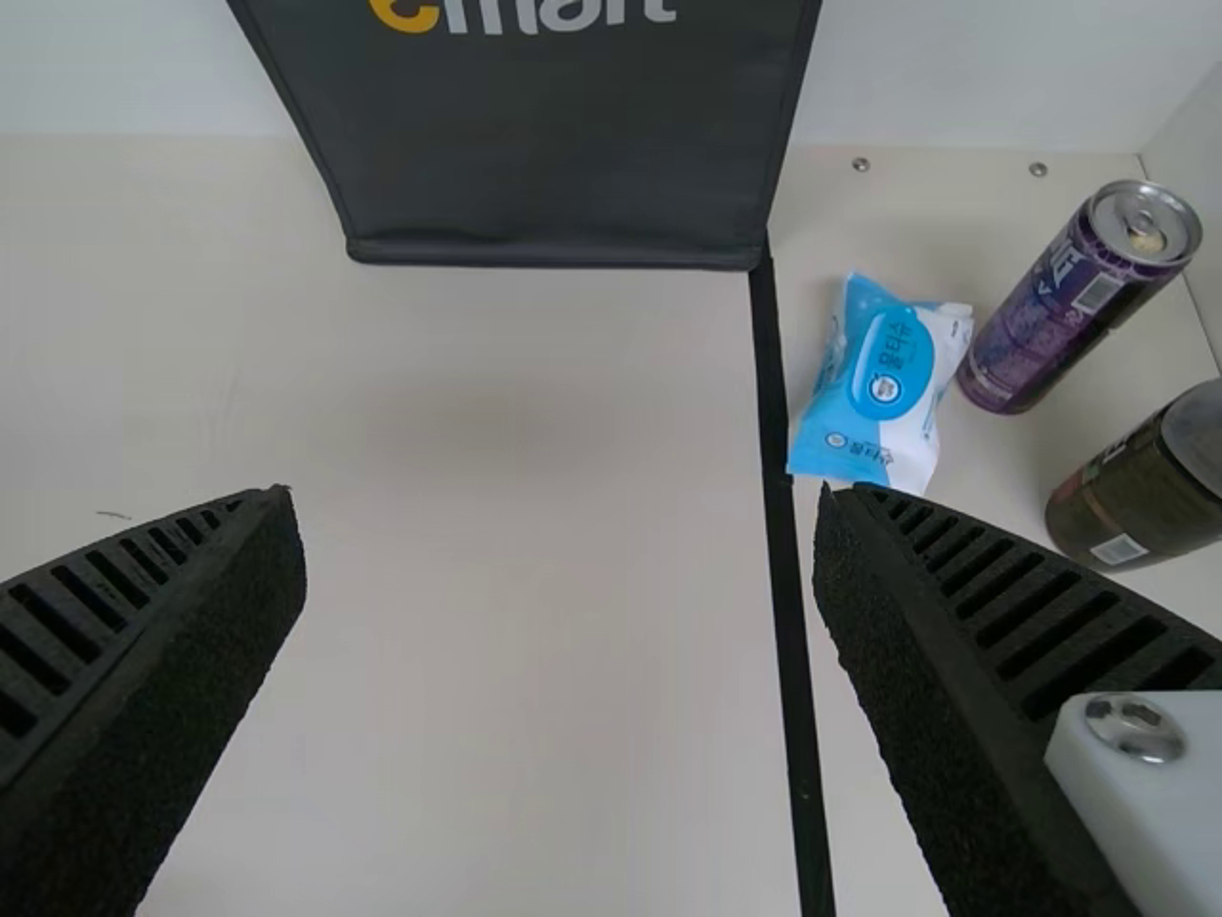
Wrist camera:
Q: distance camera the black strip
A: 452 mm
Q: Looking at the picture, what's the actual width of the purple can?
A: 55 mm
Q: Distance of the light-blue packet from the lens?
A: 444 mm
